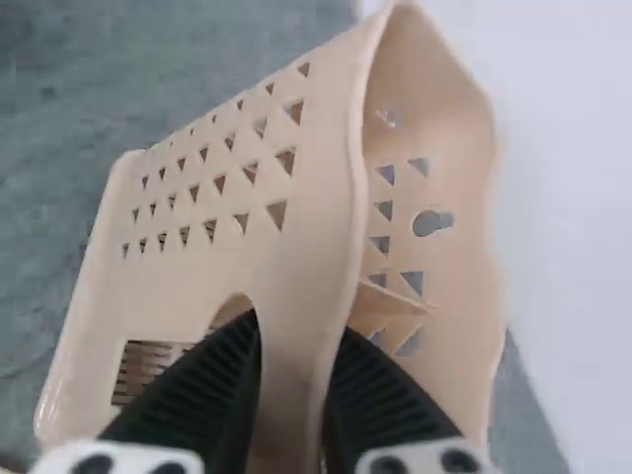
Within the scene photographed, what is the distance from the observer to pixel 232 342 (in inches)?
4.29

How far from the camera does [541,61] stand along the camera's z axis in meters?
0.444

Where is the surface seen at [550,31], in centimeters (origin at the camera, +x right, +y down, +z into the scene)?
(23.0, -19.5, 43.6)

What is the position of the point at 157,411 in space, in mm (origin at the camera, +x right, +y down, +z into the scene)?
(-29, 34, 85)

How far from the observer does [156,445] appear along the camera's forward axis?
0.077 meters

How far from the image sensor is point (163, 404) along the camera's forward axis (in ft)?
0.286

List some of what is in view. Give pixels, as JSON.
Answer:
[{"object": "tilted basket", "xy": [228, 197]}]

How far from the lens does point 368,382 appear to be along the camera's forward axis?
97 millimetres

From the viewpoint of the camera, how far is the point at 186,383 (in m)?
0.093

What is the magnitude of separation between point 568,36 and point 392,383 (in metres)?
0.453

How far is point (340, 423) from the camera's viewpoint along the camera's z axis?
86 mm

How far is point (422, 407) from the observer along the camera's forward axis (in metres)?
0.089
